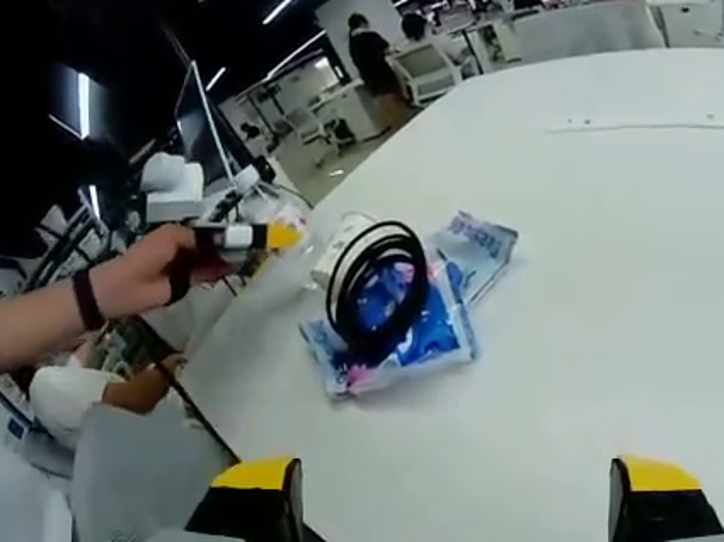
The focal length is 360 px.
### How far from the spot at (227, 268) is the spot at (407, 466)? Report lengths in cm.
Around 28.4 cm, point to point.

### Which sits further from the lens, the spot at (304, 133) or the spot at (407, 466)?
The spot at (304, 133), it's more distant.

### Which of these two is further from the camera: the spot at (619, 213), the spot at (227, 268)?
The spot at (227, 268).

### Compared to the spot at (263, 374), how much farther from the lens is the spot at (321, 24)? Report lengths in cm.
About 417.5 cm.

